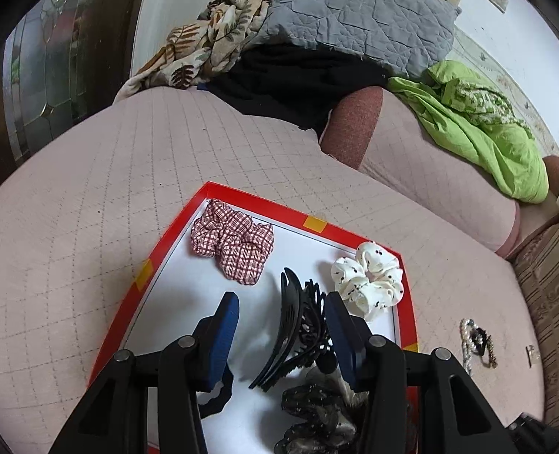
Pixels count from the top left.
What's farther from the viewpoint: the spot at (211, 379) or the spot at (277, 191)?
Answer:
spot at (277, 191)
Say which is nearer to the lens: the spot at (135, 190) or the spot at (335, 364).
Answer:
spot at (335, 364)
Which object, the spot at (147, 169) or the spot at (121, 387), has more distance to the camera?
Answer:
spot at (147, 169)
